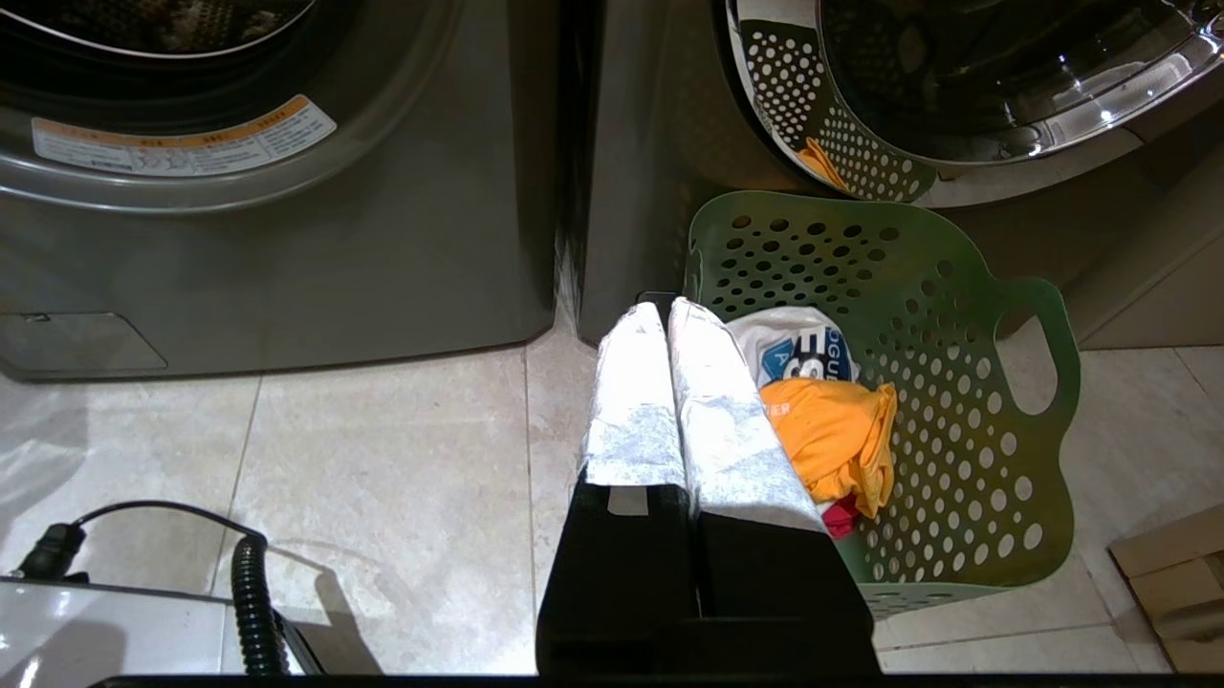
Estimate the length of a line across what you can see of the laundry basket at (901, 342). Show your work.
Real span ≈ 37.5 cm
Opposite edges: (815, 198), (1042, 579)
Apparent span = √((1042 - 815)² + (579 - 198)²) = 443 px
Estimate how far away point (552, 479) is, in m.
0.749
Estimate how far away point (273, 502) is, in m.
0.701
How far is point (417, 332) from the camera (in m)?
0.766
